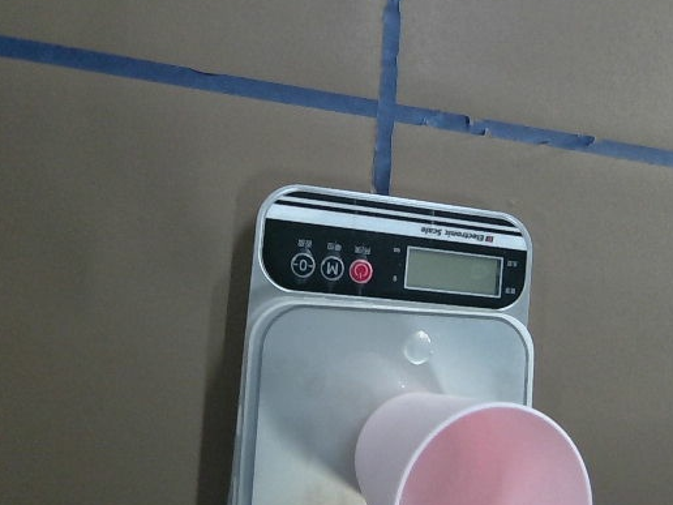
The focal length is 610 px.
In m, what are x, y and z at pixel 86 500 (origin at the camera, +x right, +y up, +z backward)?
(-0.117, -0.116, -0.290)

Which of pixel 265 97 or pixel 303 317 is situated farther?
pixel 265 97

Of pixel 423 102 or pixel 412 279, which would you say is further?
pixel 423 102

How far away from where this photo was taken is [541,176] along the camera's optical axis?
0.351 metres

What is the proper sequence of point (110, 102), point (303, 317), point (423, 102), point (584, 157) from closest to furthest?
point (303, 317)
point (110, 102)
point (423, 102)
point (584, 157)

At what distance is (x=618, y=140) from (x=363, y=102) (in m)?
0.163

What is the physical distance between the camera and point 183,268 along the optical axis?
30.5 cm

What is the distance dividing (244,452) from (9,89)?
0.659ft

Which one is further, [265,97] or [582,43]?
[582,43]

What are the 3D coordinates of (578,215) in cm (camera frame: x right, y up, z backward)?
(14.4, 2.2, -35.5)

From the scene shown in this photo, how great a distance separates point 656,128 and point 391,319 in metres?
0.220

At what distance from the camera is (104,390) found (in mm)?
294

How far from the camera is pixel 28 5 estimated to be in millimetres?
295

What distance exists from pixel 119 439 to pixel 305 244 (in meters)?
0.128

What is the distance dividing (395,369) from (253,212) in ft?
0.353

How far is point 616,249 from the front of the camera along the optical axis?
0.360m

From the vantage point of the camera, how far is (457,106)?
1.118ft

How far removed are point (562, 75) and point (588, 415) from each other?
0.203 meters

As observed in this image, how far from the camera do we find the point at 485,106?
345mm

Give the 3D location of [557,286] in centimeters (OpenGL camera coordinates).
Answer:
(13.0, -2.0, -35.0)

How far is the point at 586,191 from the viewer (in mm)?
357

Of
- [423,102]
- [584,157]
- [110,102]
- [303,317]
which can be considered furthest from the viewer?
[584,157]

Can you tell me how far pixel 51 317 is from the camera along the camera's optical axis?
0.291 metres
